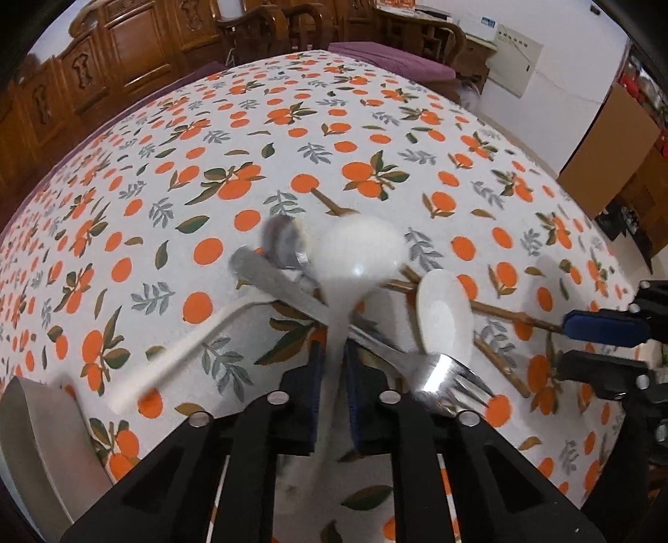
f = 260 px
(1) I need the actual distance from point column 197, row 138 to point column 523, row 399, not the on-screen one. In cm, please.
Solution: 36.9 cm.
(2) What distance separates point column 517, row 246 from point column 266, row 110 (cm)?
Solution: 29.6 cm.
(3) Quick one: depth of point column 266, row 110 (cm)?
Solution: 24.3 cm.
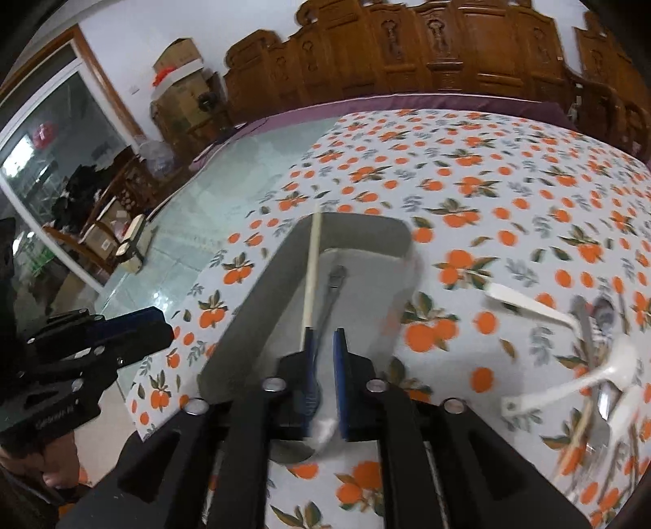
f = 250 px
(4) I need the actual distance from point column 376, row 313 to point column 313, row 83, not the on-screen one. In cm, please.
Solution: 143.0 cm.
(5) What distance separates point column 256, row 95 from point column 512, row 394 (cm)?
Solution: 188.2 cm.
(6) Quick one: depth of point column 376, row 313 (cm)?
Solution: 21.8 cm.
